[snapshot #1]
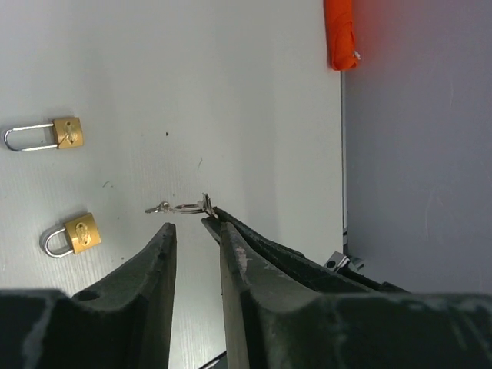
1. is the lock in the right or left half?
left
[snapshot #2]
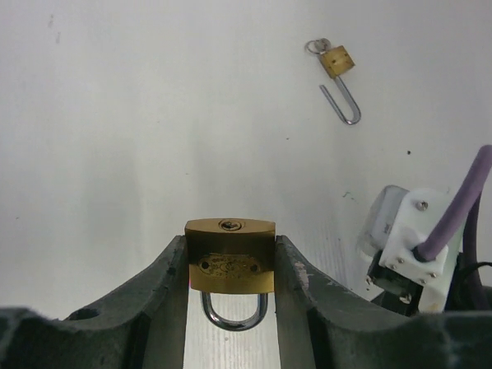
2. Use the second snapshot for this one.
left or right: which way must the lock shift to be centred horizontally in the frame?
left
